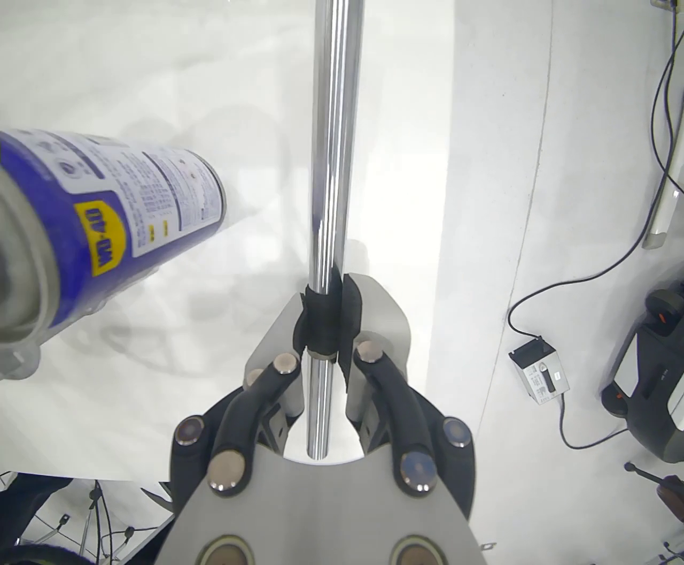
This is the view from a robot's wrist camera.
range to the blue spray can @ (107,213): 2 inches.
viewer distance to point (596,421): 42 inches.
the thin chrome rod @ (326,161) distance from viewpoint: 4 inches.
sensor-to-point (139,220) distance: 3 inches.
